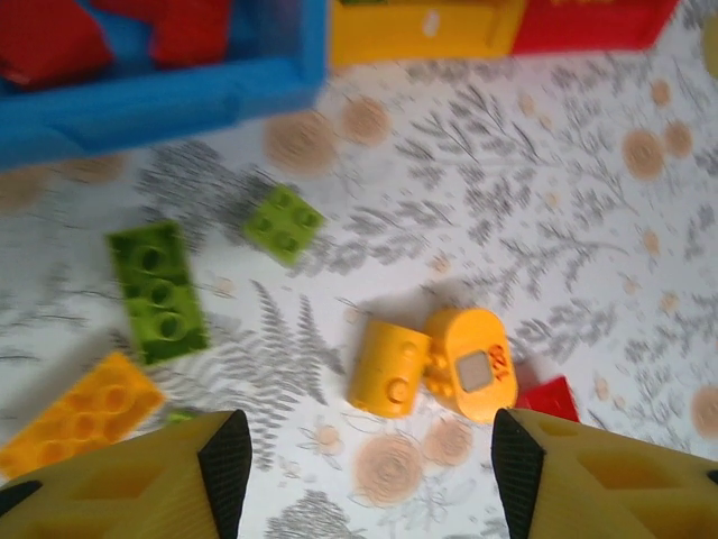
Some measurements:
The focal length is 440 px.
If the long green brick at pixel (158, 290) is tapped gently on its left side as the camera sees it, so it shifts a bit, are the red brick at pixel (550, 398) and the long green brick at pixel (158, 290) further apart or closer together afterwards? Closer together
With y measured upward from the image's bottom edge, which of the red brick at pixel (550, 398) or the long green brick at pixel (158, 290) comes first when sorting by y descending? The long green brick
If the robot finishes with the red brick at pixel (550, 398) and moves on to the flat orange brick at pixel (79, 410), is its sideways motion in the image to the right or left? Left
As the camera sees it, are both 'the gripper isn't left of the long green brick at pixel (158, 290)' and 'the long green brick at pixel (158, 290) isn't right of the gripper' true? Yes
